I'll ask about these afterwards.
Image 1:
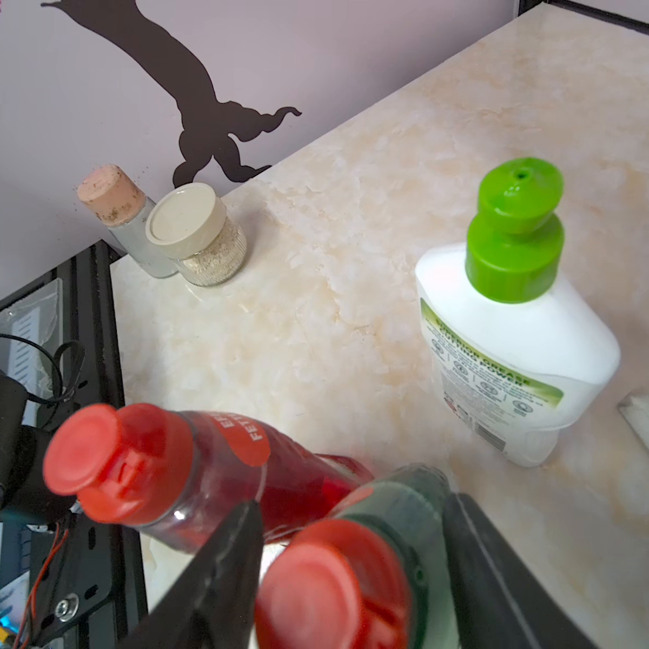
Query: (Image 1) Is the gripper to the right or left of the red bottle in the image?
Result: right
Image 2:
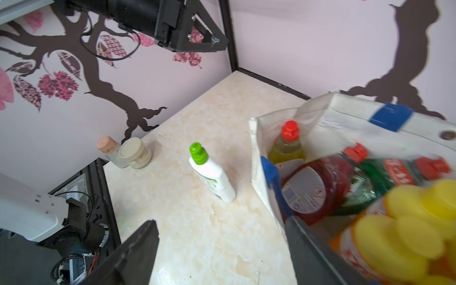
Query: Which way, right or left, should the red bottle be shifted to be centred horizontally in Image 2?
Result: left
